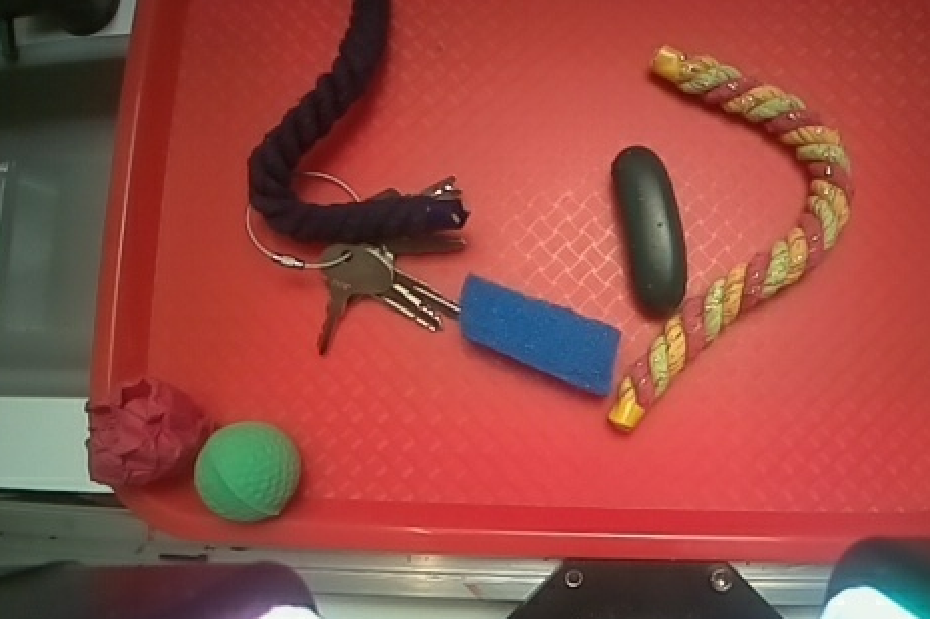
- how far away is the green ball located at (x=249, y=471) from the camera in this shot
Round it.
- 26 cm.
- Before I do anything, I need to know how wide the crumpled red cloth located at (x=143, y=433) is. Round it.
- 5 cm.
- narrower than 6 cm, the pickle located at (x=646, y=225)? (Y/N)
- Y.
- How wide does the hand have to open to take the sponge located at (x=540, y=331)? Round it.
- 3 cm.
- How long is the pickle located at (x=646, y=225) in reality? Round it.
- 7 cm.
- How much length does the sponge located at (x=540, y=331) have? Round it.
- 7 cm.
